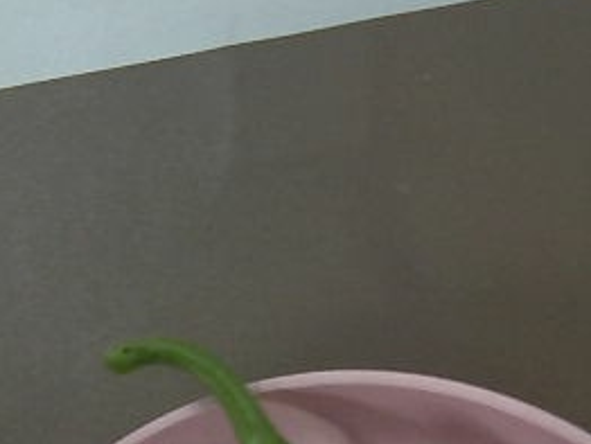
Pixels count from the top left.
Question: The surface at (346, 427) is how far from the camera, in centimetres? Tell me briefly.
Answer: The estimated depth of the surface at (346, 427) from the camera is 21.7 cm.

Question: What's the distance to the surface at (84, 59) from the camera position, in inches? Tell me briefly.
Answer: In this image, the depth of the surface at (84, 59) is roughly 17.2 in.

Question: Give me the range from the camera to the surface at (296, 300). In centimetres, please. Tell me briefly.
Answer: The range from the camera to the surface at (296, 300) is 25.5 cm.

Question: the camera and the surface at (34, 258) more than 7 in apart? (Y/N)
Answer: Y

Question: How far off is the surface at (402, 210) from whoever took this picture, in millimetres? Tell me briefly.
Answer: The depth of the surface at (402, 210) is 251 mm.

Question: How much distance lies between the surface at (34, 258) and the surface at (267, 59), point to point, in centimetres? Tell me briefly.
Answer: The distance of the surface at (34, 258) from the surface at (267, 59) is about 8.2 cm.

